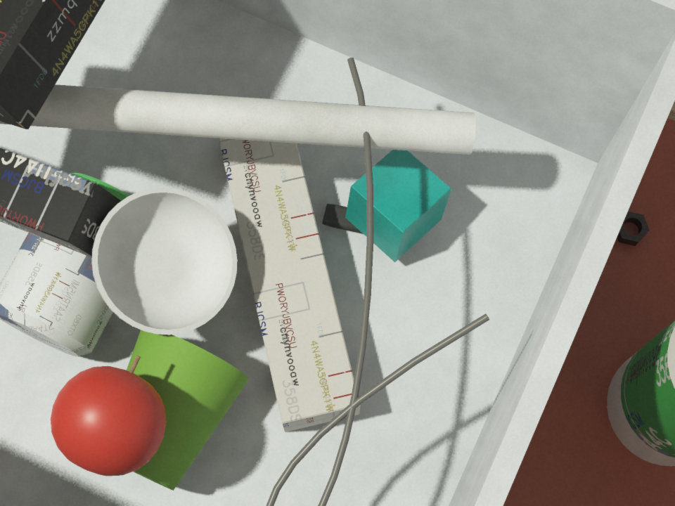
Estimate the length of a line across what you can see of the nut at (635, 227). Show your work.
Actual span ≈ 2.2 cm
Edge pixels: (628, 244), (641, 214)
Span in pixels = √((641 - 628)² + (244 - 214)²) = 33 px
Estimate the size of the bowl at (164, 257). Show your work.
Actual span ≈ 8.6 cm
Edge pixels: (164, 187), (164, 334)
Span in pixels = 334 - 187 = 147 px
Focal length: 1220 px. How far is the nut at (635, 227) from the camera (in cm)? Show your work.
Depth = focal length · actual span / span in pixels = 1220 · 2.2 / 33 = 81.3 cm
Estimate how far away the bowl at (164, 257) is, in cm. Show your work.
Depth = focal length · actual span / span in pixels = 1220 · 8.6 / 147 = 71.4 cm
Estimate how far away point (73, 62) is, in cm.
84.4
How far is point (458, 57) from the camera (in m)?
0.771
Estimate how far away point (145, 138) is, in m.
0.829
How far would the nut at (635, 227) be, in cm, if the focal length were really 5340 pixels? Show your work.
Depth = focal length · actual span / span in pixels = 5340 · 2.2 / 33 = 356.0 cm
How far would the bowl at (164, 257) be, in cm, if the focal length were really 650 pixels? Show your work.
Depth = focal length · actual span / span in pixels = 650 · 8.6 / 147 = 38.0 cm
